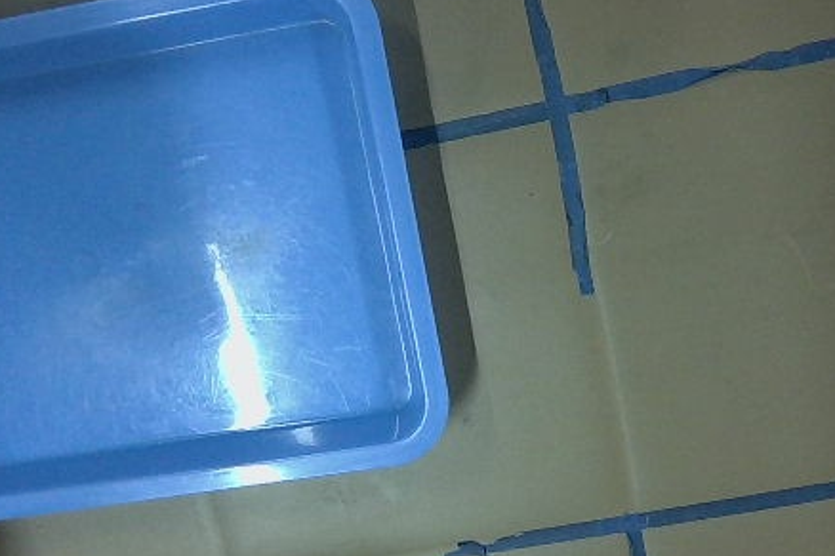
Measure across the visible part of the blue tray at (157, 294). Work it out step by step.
Physical size ≈ 26.5 cm
Edge pixels: (102, 0), (173, 494)
Size in pixels = √((173 − 102)² + (494 − 0)²) = 499 px
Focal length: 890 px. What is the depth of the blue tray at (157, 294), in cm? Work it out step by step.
Depth = focal length × physical size / size in pixels = 890 × 26.5 / 499 = 47.3 cm
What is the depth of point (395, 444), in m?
0.481
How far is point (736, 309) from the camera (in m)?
0.484
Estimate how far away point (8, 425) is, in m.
0.527
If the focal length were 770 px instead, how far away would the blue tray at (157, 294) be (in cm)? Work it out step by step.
Depth = focal length × physical size / size in pixels = 770 × 26.5 / 499 = 40.9 cm
